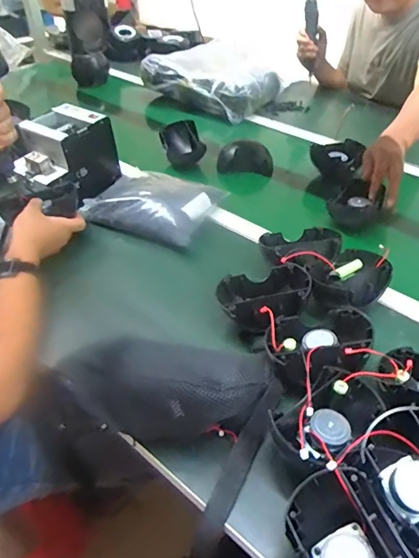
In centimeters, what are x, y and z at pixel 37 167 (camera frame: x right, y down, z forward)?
(-33.3, -21.9, 87.3)

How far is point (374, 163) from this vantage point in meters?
0.82

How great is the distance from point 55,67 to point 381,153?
1725 millimetres

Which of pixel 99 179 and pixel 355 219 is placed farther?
pixel 99 179

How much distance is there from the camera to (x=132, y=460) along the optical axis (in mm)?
833

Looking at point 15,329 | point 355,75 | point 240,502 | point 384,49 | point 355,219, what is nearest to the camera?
point 240,502

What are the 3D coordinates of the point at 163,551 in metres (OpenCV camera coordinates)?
(-0.113, 0.681, 1.146)

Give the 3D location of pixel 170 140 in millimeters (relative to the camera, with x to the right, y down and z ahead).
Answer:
(-95, -339, 1067)

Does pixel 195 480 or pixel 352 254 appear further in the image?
pixel 352 254

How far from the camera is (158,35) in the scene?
5.661ft

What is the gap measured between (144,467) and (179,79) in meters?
1.03

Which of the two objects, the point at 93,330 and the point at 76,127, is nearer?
the point at 93,330

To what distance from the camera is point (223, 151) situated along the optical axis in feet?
3.37

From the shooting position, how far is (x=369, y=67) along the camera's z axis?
1352mm

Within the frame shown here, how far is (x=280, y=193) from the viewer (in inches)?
39.35

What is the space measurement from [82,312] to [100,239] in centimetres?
17.6

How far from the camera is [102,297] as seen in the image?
0.74 m

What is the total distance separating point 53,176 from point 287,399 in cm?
62.4

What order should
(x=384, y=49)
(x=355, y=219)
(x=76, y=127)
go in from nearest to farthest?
1. (x=355, y=219)
2. (x=76, y=127)
3. (x=384, y=49)

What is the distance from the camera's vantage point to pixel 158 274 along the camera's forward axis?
0.79 m

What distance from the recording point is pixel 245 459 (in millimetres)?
505

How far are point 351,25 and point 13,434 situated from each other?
57.46 inches

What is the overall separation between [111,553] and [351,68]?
159.6 centimetres
